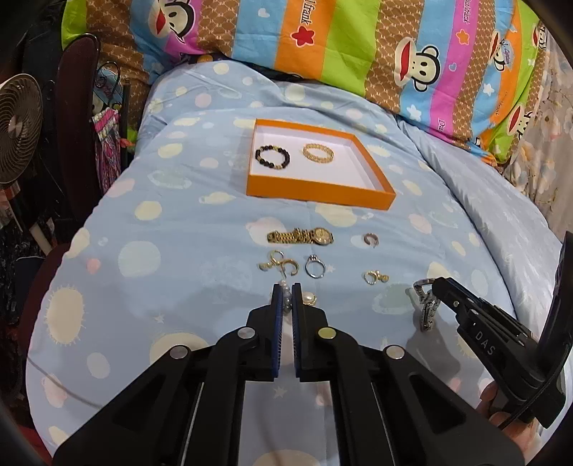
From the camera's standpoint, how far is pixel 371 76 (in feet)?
1.698

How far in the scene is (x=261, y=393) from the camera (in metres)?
0.131

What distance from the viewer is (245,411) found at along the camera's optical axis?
0.389 ft

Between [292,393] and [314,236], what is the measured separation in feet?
0.523

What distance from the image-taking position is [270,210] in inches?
10.08

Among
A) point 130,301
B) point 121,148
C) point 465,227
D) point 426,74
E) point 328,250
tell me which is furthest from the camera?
point 426,74

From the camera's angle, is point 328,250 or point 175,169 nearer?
point 328,250

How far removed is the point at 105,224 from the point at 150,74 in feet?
1.820

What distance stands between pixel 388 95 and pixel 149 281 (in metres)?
0.776

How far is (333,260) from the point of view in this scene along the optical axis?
0.225 metres

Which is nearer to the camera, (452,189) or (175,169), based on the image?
(175,169)

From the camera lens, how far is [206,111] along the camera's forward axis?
1.495 feet

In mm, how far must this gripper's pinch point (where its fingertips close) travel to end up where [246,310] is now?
63

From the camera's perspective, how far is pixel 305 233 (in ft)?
0.791

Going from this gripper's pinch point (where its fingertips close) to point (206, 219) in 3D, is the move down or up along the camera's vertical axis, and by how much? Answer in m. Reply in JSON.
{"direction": "up", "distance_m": 0.050}

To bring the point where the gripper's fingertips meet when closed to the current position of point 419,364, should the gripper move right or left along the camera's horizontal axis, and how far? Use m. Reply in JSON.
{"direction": "right", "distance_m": 0.045}

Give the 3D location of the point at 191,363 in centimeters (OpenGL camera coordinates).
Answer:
(-3.2, -4.5, -6.0)

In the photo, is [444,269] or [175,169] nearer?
[444,269]

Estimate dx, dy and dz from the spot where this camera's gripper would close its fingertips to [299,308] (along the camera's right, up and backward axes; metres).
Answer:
(0.007, -0.001, 0.031)

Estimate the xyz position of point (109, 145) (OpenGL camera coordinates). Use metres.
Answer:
(-0.411, 0.202, -0.357)

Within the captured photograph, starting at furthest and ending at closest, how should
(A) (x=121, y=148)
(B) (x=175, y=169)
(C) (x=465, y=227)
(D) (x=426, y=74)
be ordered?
(D) (x=426, y=74) → (A) (x=121, y=148) → (C) (x=465, y=227) → (B) (x=175, y=169)

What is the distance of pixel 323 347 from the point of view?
75 millimetres

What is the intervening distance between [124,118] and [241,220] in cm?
43.4

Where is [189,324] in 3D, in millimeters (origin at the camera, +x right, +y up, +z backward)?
(-79, -75, -156)

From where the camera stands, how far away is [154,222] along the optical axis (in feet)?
0.708

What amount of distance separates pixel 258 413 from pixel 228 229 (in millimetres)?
178

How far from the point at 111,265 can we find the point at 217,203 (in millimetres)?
143
